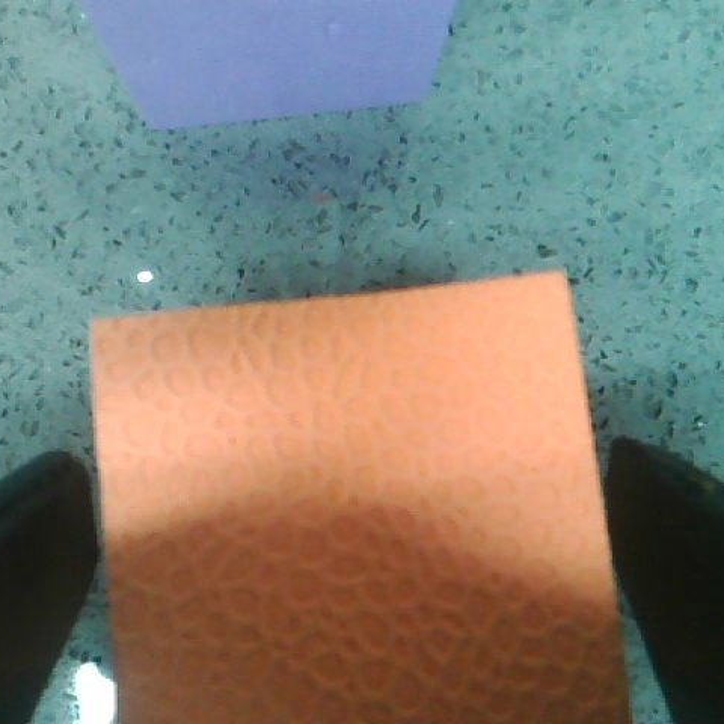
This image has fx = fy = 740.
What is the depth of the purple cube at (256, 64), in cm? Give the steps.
Real size ≈ 6.0 cm
Endpoints: (116, 64), (435, 64)
Apparent size = 435 − 116 = 319 px
Distance = focal length × real size / apparent size = 740 × 6.0 / 319 = 13.9 cm
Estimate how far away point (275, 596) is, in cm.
8.7
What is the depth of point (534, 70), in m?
0.163
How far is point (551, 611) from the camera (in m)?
0.087
